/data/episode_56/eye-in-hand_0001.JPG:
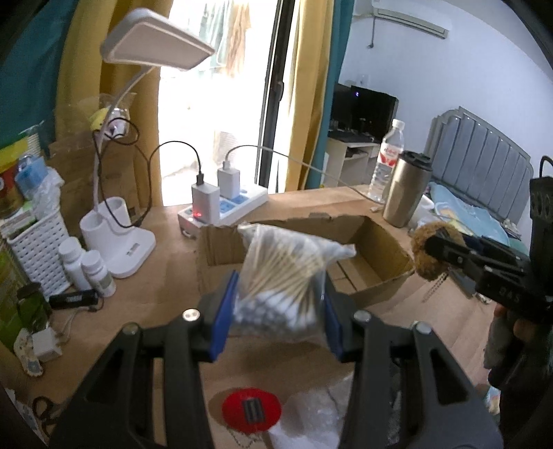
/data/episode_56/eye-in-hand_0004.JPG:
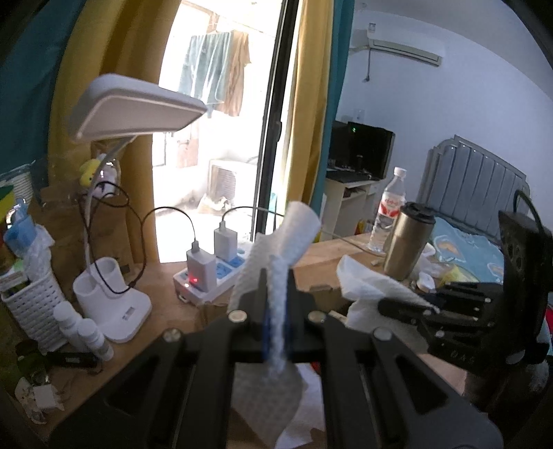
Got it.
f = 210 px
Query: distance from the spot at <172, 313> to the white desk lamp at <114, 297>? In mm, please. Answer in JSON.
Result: {"answer_mm": 97}
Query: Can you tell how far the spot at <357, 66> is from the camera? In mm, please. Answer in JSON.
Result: {"answer_mm": 1621}
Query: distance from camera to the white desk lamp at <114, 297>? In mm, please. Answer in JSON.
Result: {"answer_mm": 230}
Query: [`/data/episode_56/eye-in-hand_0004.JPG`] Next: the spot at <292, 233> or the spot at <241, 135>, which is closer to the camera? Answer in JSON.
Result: {"answer": "spot at <292, 233>"}
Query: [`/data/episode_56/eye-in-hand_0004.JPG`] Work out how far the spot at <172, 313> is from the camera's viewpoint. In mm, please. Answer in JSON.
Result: {"answer_mm": 280}
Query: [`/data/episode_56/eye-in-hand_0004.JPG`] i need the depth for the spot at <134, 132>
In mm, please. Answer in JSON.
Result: {"answer_mm": 125}
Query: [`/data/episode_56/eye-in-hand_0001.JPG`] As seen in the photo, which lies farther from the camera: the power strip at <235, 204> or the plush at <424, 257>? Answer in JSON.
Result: {"answer": "power strip"}
